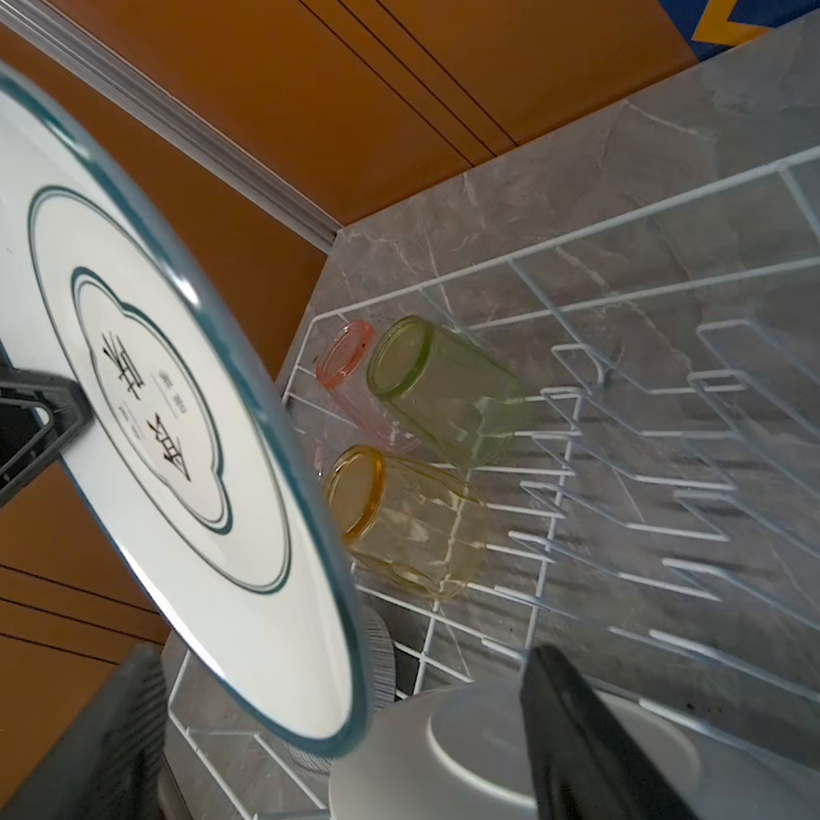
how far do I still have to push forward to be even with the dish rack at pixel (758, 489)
6.5 in
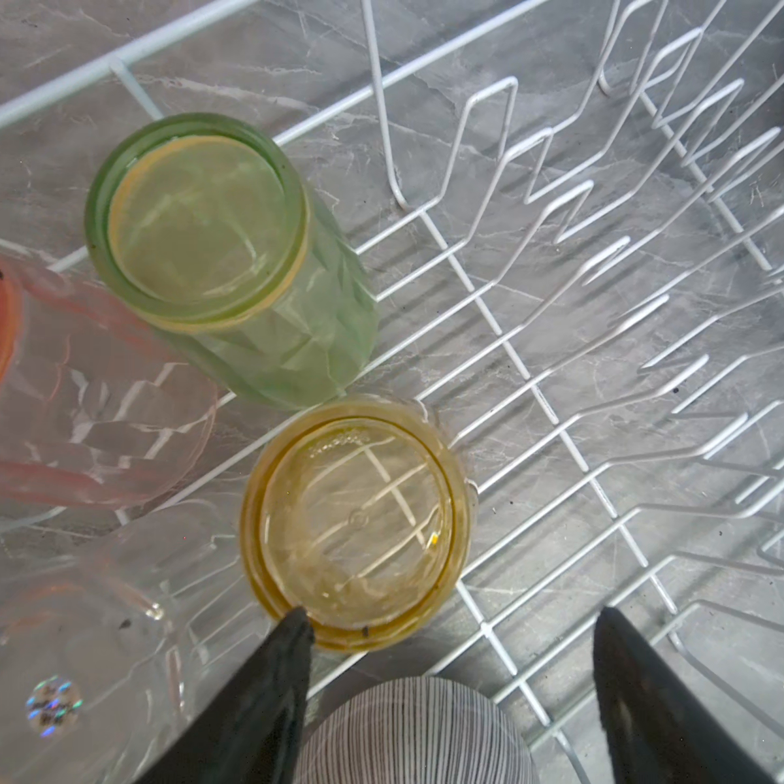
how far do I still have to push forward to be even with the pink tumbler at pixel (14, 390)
2.0 in
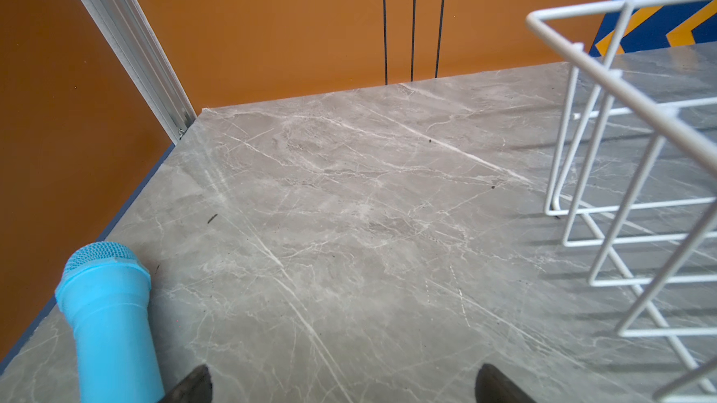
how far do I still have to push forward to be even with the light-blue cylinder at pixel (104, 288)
3.0 in
